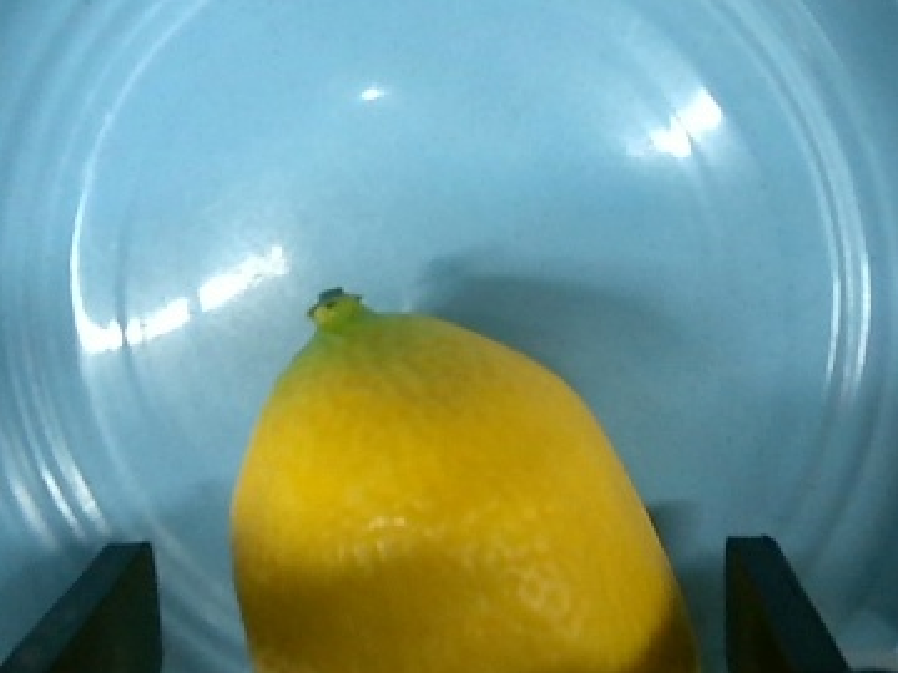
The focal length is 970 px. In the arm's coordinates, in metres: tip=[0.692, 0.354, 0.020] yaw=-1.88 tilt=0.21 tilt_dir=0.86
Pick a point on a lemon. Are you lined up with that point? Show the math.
Lemon: at (465, 614)
Where the gripper would land: (443, 551)
Error right in the image ≈ 0.015 m
Error up in the image ≈ 0.010 m (measured parallel to the ground, though from here the point appears below the landing spot)
Image right, in the arm's axes = (cos(yaw), sin(yaw)) = (cos(-1.88), sin(-1.88)) = (-0.304, -0.953)
Image up, in the arm's axes = (-sin(yaw), cos(yaw)) = (0.953, -0.304)
Move = error right × image right + error up × image up = 0.015 × (-0.304, -0.953) + 0.010 × (0.953, -0.304) = (0.005, -0.017) m
Goal = tip + move = (0.692, 0.354) + (0.005, -0.017) = (0.697, 0.337) m
Distance to move = √(0.005² + (-0.017)²) = 0.018 m
Lined up (within 0.02 m)? 0.018 < 0.02, so yes
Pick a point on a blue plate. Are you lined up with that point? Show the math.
Blue plate: at (442, 11)
Where the gripper would land: (443, 551)
Error right in the image ≈ -0.001 m
Error up in the image ≈ 0.093 m
Image right, in the arm's axes = (cos(yaw), sin(yaw)) = (cos(-1.88), sin(-1.88)) = (-0.304, -0.953)
Image up, in the arm's axes = (-sin(yaw), cos(yaw)) = (0.953, -0.304)
Move = error right × image right + error up × image up = -0.001 × (-0.304, -0.953) + 0.093 × (0.953, -0.304) = (0.089, -0.027) m
Goal = tip + move = (0.692, 0.354) + (0.089, -0.027) = (0.781, 0.327) m
Distance to move = √(0.089² + (-0.027)²) = 0.093 m
Lined up (within 0.02 m)? 0.093 ≥ 0.02, so no
